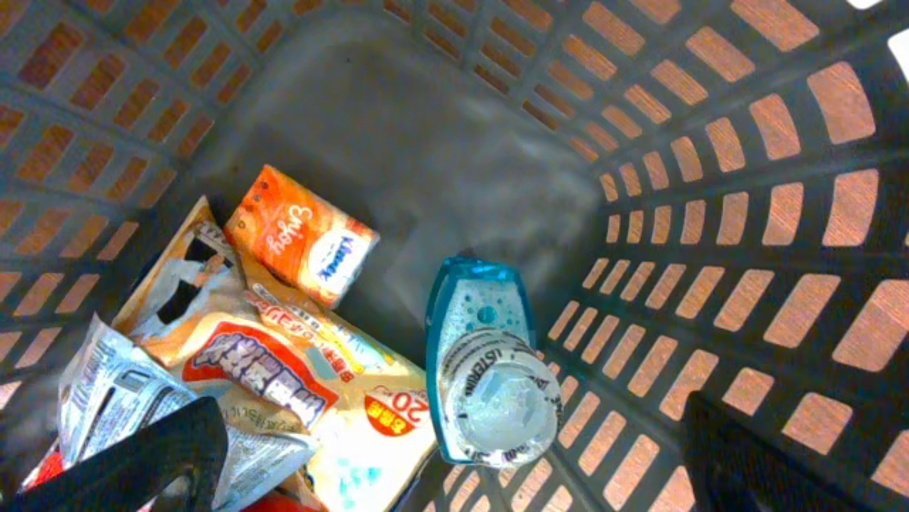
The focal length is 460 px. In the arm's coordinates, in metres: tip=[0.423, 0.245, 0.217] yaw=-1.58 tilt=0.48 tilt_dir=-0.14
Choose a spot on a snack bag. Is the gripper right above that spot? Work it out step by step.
Snack bag: pixel (298, 233)
Going straight down, the gripper lands at: (445, 388)
Offset right in the picture: about -0.076 m
Offset up in the picture: about 0.049 m
Picture right, in the arm's axes = (cos(yaw), sin(yaw)) = (cos(-1.58), sin(-1.58)) = (-0.009, -1.000)
Picture up, in the arm's axes = (-sin(yaw), cos(yaw)) = (1.000, -0.009)
Move = offset right * picture right + offset up * picture up = -0.076 * (-0.009, -1.000) + 0.049 * (1.000, -0.009) = (0.050, 0.076) m
New position = tip + move = (0.423, 0.245) + (0.050, 0.076) = (0.473, 0.321) m
Length of the move = sqrt(0.050^2 + 0.076^2) = 0.091 m
Lined up (within 0.02 m)? 0.091 >= 0.02, so no
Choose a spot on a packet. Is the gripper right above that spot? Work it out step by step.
Packet: pixel (298, 376)
Going straight down, the gripper lands at: (445, 388)
Offset right in the picture: about -0.072 m
Offset up in the picture: about -0.027 m, ignoring height (the point only appears above the landing spot because of the viewpoint)
Picture right, in the arm's axes = (cos(yaw), sin(yaw)) = (cos(-1.58), sin(-1.58)) = (-0.009, -1.000)
Picture up, in the arm's axes = (-sin(yaw), cos(yaw)) = (1.000, -0.009)
Move = offset right * picture right + offset up * picture up = -0.072 * (-0.009, -1.000) + (-0.027) * (1.000, -0.009) = (-0.026, 0.072) m
New position = tip + move = (0.423, 0.245) + (-0.026, 0.072) = (0.397, 0.317) m
Length of the move = sqrt((-0.026)^2 + 0.072^2) = 0.077 m
Lined up (within 0.02 m)? 0.077 >= 0.02, so no
